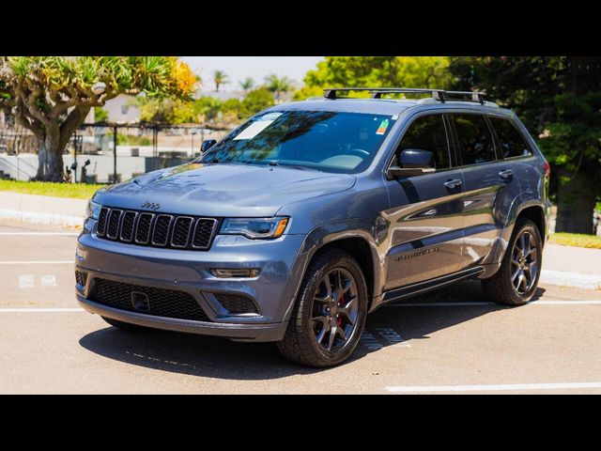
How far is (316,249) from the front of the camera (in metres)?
6.07

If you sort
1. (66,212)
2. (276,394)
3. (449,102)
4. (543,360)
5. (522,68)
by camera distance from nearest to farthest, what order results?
1. (276,394)
2. (543,360)
3. (449,102)
4. (66,212)
5. (522,68)

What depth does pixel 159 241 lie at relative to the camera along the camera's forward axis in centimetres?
597

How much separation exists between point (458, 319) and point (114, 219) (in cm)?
343

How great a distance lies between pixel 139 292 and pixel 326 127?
217 centimetres

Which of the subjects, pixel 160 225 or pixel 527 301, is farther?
pixel 527 301

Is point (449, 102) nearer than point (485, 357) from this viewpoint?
No

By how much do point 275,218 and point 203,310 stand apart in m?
0.74

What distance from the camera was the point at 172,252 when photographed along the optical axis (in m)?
5.87

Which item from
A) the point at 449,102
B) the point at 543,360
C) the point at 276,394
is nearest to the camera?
the point at 276,394

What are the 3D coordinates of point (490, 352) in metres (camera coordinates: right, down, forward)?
(1.44, 0.97, 7.00)

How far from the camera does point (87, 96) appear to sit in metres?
26.9

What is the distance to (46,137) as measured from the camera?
2817 centimetres

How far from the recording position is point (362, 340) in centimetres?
722

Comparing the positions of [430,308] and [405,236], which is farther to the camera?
[430,308]

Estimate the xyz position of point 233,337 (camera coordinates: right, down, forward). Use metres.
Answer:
(-0.43, 0.72, 5.90)

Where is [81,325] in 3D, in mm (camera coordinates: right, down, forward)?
(-1768, 806, 7438)

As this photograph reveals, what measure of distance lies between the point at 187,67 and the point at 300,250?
22.8 m

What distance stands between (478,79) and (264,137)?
24.9 m

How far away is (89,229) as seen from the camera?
646cm

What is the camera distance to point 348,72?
53.2 meters

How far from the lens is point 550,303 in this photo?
9.20 meters

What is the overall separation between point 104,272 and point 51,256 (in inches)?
203
